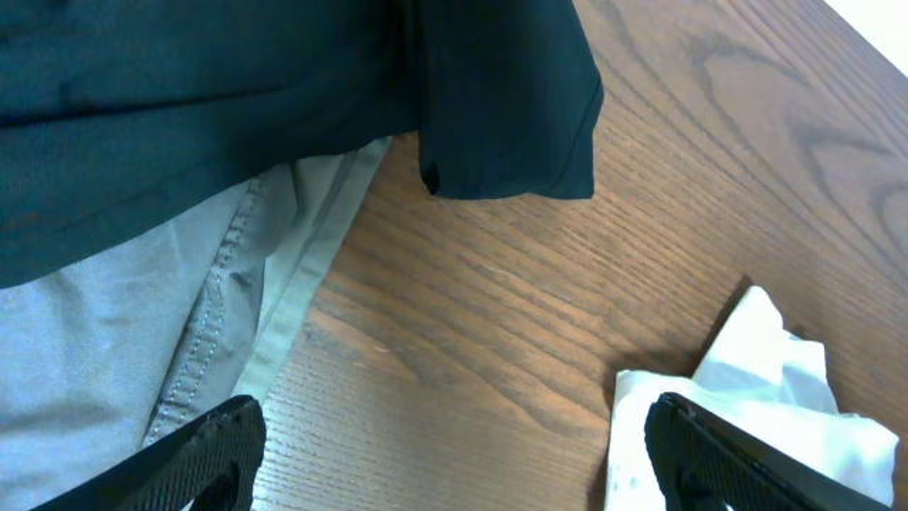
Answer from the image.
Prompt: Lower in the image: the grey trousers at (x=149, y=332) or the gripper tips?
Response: The gripper tips.

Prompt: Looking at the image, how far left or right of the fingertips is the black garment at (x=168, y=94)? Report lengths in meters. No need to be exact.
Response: Left 0.10 m.

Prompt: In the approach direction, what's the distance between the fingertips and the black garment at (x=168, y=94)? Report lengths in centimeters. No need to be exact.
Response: 9 cm.

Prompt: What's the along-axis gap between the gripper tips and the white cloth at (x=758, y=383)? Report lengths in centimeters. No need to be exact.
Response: 16 cm.

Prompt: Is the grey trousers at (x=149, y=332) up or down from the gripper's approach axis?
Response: Down.

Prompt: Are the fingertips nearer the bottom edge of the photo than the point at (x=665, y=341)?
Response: Yes.

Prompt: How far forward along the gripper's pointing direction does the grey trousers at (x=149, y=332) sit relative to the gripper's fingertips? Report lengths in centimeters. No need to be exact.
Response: 7 cm.

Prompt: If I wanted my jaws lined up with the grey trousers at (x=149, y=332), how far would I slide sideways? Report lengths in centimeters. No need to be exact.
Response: Left 11 cm.

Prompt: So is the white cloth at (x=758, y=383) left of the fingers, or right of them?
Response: Right.

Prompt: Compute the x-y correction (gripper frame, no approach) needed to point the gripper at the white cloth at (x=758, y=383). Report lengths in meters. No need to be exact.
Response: Right 0.20 m and down 0.13 m.

